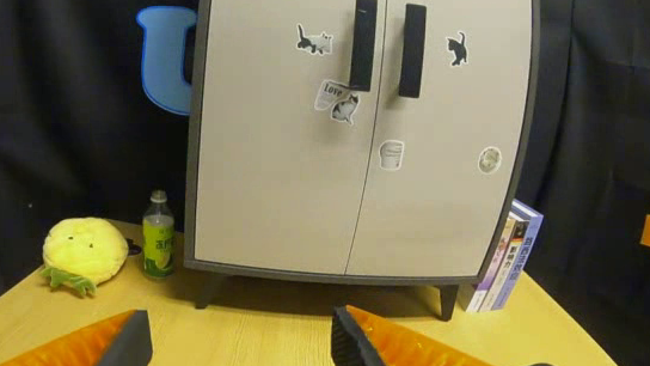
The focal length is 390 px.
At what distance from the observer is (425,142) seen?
0.556m

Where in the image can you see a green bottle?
(159, 252)

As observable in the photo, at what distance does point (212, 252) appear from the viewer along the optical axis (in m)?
0.588

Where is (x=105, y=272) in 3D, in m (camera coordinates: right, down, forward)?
(-0.423, 0.218, 0.656)

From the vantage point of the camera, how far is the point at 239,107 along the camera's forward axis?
0.514m

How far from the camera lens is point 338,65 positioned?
506 mm

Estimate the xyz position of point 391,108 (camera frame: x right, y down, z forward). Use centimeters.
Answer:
(9.8, -11.7, 53.3)

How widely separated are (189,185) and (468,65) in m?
0.471

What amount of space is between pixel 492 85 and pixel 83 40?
95.4cm

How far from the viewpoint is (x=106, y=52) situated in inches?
31.73

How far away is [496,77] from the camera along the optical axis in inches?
21.02

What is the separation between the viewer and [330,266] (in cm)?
61.0

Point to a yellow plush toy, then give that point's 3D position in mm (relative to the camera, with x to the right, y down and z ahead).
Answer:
[83,252], at (-458, 172, 627)

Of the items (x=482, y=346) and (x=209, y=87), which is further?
(x=482, y=346)

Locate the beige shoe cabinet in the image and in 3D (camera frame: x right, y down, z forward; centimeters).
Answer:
(362, 62), at (5.5, -17.8, 48.6)

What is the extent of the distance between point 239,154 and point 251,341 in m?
0.349

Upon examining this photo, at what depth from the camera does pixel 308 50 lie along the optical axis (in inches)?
19.51

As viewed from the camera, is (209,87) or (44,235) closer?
(209,87)

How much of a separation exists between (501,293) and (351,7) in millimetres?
666

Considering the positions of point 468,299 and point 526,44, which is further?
point 468,299
